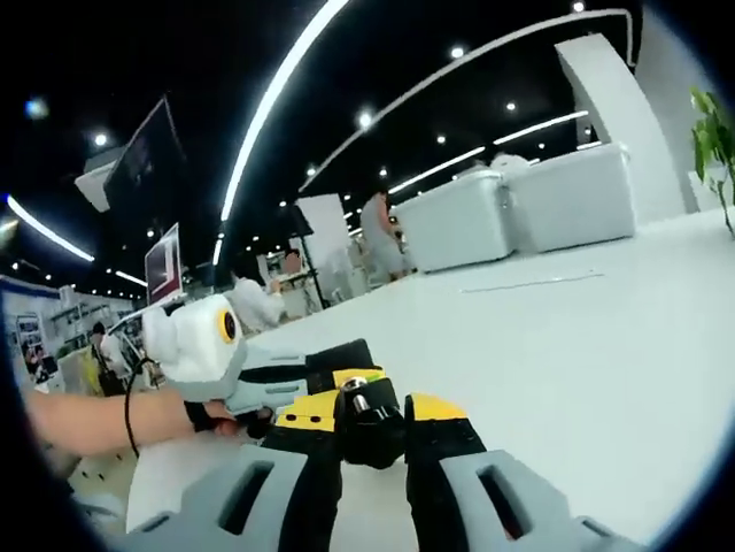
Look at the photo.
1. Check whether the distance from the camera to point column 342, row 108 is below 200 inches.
Yes.
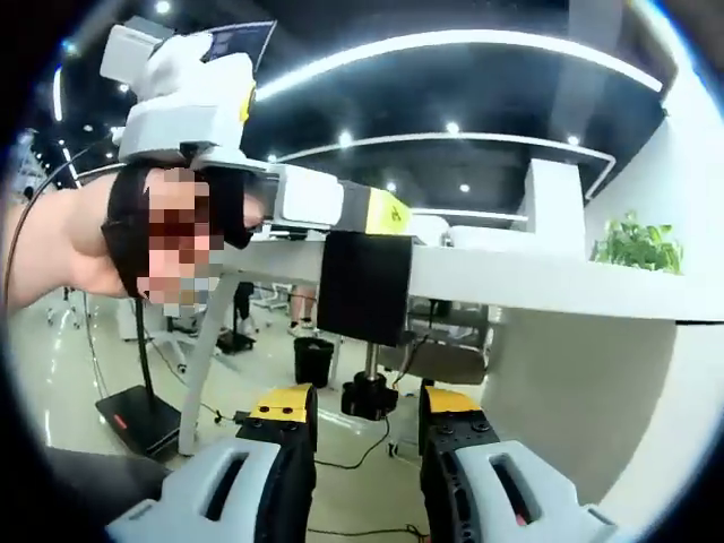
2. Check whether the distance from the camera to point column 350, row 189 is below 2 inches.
No.
